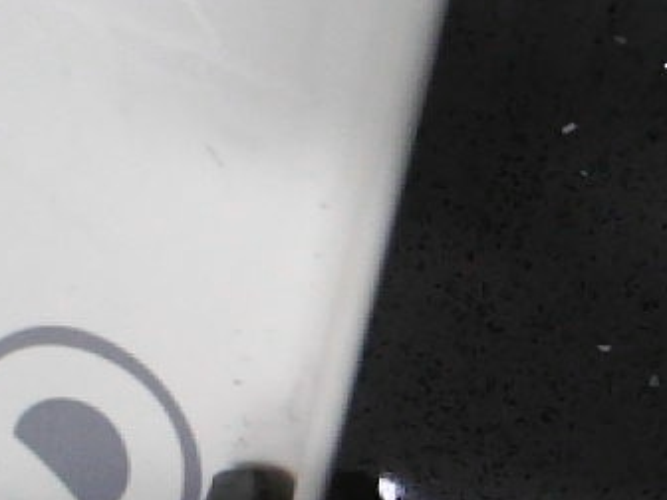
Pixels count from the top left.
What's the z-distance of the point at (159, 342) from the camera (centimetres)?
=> About 12.6 cm
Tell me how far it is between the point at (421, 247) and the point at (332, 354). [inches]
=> About 5.1 in
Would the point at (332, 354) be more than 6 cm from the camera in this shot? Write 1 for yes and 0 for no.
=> 1
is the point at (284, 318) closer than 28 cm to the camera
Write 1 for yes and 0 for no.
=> 1
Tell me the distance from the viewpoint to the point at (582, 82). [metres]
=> About 0.246 m
